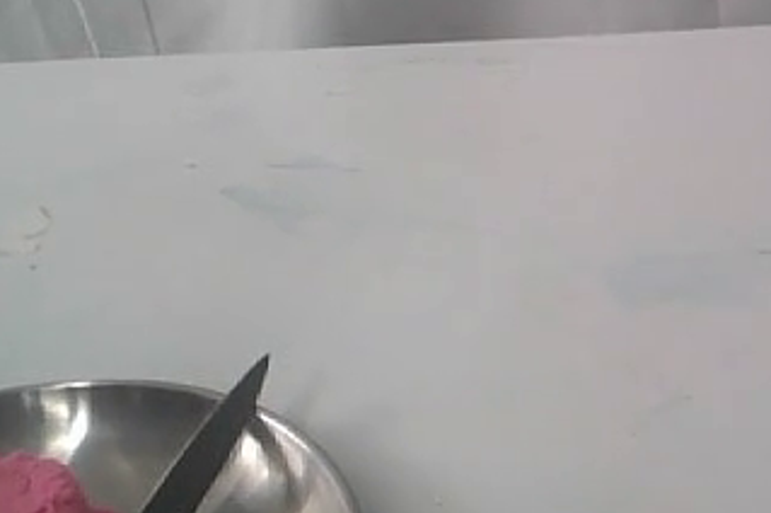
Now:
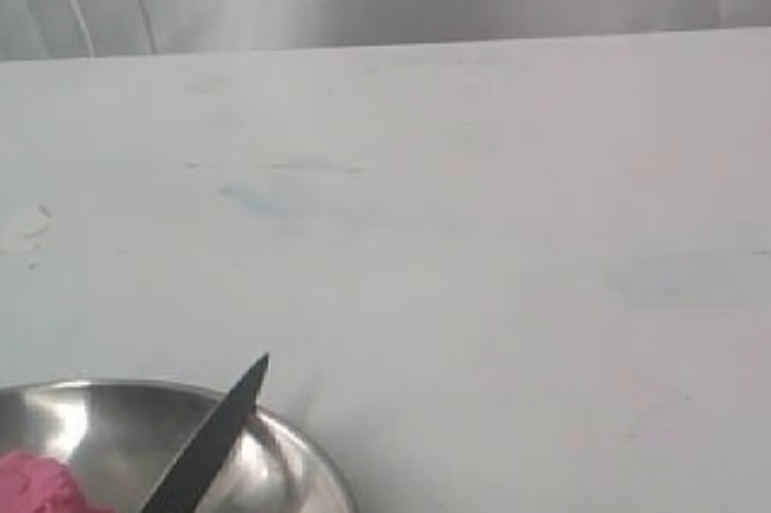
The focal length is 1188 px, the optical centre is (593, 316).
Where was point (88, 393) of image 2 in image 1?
[88, 393]
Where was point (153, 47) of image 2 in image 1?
[156, 46]
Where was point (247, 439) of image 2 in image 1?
[248, 439]
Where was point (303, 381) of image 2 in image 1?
[303, 381]
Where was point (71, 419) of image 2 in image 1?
[72, 420]
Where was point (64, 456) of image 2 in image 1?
[65, 456]
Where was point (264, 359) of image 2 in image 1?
[265, 360]
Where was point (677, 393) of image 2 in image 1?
[678, 393]
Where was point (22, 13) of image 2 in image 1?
[24, 13]
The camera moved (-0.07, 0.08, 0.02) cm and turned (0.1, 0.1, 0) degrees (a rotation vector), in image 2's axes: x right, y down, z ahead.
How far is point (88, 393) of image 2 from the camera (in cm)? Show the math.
In image 1: (88, 393)
Lens distortion: small
Corrected for the turn = (88, 393) rotated by (-0.1, -0.1, 0) degrees = (85, 395)
Shift in x = 85 − 88 = -3 px, too small to triangulate
Depth by eye ≈ 41.1 cm
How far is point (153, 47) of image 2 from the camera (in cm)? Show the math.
In image 1: (156, 46)
Lens distortion: small
Corrected for the turn = (156, 46) rotated by (-0.1, -0.1, 0) degrees = (154, 48)
Shift in x = 154 − 153 = 1 px, too small to triangulate
Depth by eye ≈ 79.9 cm
